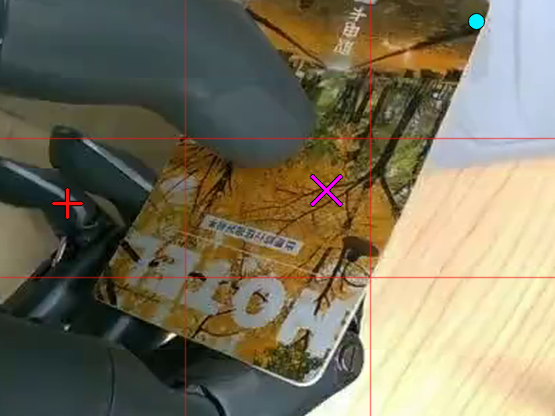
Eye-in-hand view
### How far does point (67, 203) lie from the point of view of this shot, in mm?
139 millimetres

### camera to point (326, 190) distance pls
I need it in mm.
117 millimetres

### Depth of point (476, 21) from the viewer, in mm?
121 millimetres

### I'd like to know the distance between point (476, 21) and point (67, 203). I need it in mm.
96 millimetres

